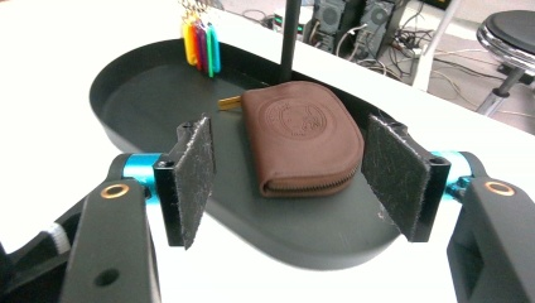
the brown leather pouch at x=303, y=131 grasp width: 85 millimeters
